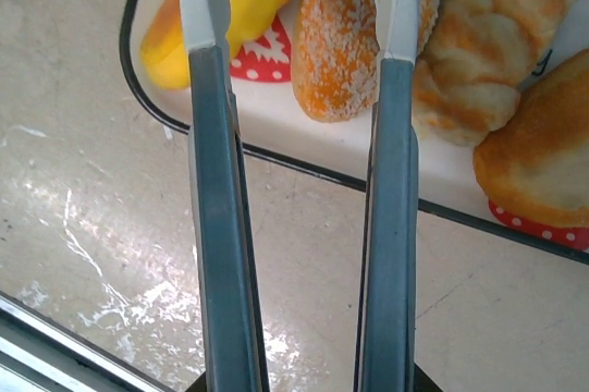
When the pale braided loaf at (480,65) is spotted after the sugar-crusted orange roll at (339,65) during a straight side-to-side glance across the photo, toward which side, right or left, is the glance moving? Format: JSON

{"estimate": "right"}

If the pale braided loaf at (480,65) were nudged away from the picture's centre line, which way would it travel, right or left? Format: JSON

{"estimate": "right"}

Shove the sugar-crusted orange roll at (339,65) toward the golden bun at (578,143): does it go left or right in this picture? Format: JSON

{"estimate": "right"}

